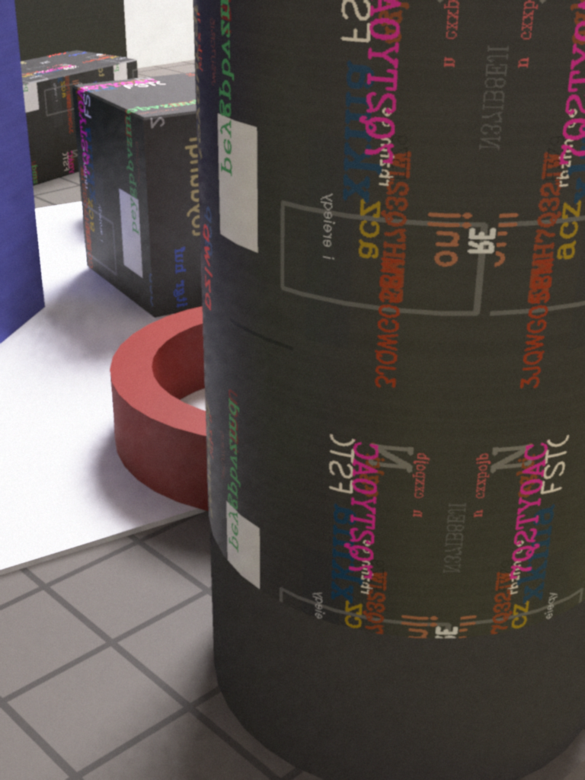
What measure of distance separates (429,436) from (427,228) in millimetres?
36

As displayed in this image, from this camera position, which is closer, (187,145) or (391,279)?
(391,279)

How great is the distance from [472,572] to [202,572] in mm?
106

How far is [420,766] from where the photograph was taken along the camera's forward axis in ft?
0.703

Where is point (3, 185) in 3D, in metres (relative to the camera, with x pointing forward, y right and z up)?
(0.392, -0.103, 0.073)

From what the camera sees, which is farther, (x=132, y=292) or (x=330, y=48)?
(x=132, y=292)

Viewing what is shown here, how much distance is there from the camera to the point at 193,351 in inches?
14.34

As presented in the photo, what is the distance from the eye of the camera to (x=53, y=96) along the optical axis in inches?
23.02

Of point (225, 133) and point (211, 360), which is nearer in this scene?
point (225, 133)

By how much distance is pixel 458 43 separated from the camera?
0.153 m

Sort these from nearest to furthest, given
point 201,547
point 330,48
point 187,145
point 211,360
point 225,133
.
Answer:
point 330,48 < point 225,133 < point 211,360 < point 201,547 < point 187,145

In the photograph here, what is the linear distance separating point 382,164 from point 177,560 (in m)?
0.154

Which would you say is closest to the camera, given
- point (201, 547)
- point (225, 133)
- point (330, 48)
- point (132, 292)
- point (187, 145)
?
point (330, 48)

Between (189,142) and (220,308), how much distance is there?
0.732 feet

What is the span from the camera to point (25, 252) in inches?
16.33

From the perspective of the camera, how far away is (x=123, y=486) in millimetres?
317

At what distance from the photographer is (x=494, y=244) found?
0.544ft

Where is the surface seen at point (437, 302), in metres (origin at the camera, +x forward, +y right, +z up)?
(0.170, 0.022, 0.014)

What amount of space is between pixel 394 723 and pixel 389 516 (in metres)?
0.047

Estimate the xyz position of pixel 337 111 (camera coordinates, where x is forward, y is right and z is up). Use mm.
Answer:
(162, 7, 41)

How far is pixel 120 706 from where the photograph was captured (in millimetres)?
240

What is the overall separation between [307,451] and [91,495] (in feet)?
0.452

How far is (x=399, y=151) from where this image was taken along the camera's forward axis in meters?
0.161
